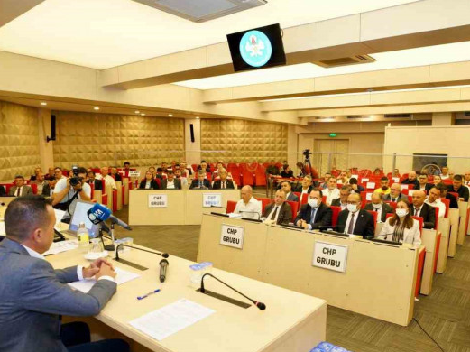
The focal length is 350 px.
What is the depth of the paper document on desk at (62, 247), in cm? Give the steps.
Edge pixels: (43, 253), (77, 247)
Physical size across the line of sight ≈ 32.5 cm
Size in pixels = √((77 - 43)² + (253 - 247)²) = 35 px
Depth = focal length × physical size / size in pixels = 350 × 32.5 / 35 = 325.0 cm
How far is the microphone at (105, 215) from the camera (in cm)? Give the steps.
Edge pixels: (87, 218), (128, 224)
Physical size across the line of sight ≈ 34.0 cm
Size in pixels = √((128 - 87)² + (224 - 218)²) = 41 px
Depth = focal length × physical size / size in pixels = 350 × 34.0 / 41 = 290.2 cm
